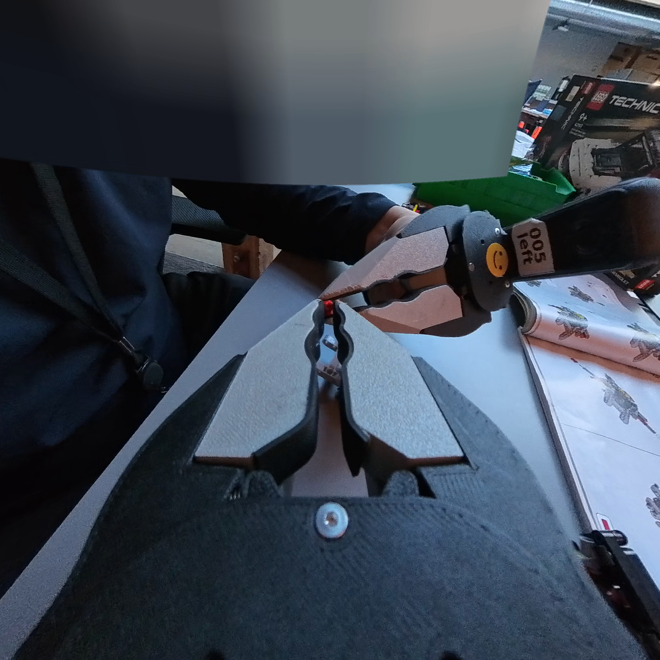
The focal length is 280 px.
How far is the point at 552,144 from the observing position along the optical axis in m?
0.668

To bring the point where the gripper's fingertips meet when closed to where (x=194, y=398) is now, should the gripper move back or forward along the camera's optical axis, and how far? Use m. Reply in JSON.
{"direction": "back", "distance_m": 0.074}

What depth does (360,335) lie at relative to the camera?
0.107 m

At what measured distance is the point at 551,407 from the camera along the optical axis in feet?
0.880

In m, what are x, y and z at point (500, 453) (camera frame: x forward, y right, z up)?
(0.065, 0.040, -0.029)

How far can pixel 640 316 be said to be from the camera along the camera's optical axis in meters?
0.437

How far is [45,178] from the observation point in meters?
0.170

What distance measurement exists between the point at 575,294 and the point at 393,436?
53.9 cm

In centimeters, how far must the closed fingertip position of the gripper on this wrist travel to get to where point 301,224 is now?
21.9

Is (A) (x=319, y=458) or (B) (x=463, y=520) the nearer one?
(B) (x=463, y=520)

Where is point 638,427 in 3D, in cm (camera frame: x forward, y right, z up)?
(27.1, 30.2, -9.5)

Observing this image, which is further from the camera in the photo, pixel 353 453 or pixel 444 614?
pixel 353 453

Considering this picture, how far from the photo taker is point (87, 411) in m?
0.223

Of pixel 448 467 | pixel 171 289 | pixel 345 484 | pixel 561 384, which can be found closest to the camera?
pixel 448 467

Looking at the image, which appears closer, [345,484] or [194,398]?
[194,398]

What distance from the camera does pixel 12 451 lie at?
0.613ft

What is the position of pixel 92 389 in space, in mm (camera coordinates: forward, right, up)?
(224, -192, -48)

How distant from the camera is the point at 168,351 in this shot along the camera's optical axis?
309mm

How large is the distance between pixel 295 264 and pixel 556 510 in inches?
13.87

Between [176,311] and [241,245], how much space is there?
38.22 inches

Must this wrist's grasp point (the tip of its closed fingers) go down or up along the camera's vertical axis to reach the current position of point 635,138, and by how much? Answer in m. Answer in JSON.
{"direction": "up", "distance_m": 0.336}

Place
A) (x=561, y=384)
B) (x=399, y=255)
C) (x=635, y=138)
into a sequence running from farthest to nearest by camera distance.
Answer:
1. (x=635, y=138)
2. (x=561, y=384)
3. (x=399, y=255)

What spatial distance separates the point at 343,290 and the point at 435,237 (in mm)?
79

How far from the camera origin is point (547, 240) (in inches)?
7.17

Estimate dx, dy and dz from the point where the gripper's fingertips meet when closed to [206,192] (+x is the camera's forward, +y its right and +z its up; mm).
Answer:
(194, -154, 158)

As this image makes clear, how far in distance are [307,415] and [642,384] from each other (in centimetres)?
44.0

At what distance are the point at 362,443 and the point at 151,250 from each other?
28.8 centimetres
